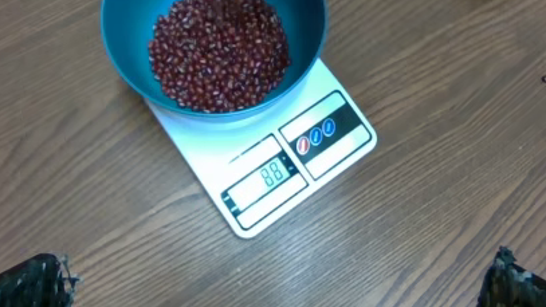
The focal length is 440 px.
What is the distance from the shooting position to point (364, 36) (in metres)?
0.433

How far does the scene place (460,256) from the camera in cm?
38.4

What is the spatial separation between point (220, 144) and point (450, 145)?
215 mm

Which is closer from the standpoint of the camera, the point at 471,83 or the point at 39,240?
the point at 39,240

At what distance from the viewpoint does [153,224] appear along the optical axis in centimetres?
37.7

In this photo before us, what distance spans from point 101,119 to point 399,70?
11.33 inches

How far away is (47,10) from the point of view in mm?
424

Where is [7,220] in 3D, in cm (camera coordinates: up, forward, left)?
(-5.6, 37.2, 22.4)

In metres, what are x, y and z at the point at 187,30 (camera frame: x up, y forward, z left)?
(0.106, 0.368, 0.073)

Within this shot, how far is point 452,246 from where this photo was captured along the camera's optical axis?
386mm

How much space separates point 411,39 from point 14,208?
0.400m

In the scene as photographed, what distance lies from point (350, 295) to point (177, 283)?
0.473 feet

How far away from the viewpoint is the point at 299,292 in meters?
0.370

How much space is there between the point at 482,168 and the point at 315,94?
171 millimetres

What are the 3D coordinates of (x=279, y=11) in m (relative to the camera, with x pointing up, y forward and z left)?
(0.126, 0.380, -0.006)

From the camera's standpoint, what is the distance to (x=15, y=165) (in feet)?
1.260

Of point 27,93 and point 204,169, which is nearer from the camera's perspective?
point 204,169

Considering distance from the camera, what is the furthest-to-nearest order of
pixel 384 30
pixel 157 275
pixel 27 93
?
1. pixel 384 30
2. pixel 27 93
3. pixel 157 275

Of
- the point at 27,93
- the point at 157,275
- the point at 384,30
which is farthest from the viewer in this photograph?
the point at 384,30

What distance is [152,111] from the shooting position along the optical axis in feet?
1.260

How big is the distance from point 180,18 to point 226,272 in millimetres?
220

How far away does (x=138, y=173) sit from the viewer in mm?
387
